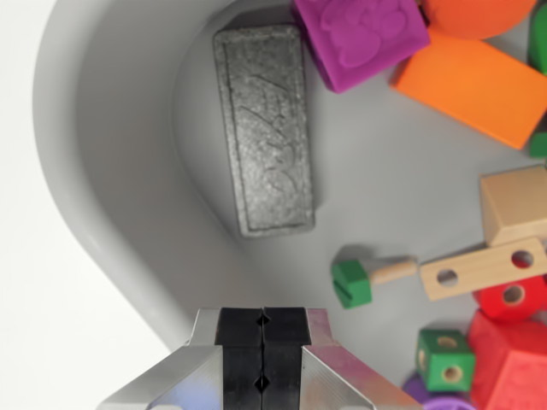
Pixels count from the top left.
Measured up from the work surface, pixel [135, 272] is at 12 centimetres.
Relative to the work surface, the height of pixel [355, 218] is 0 centimetres.
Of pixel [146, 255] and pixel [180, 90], pixel [146, 255] is higher.
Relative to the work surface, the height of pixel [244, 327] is 20 centimetres.
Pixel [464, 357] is 3 centimetres above the work surface.
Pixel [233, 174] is 3 centimetres above the work surface.
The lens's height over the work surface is 29 centimetres.
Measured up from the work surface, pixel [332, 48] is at 5 centimetres.
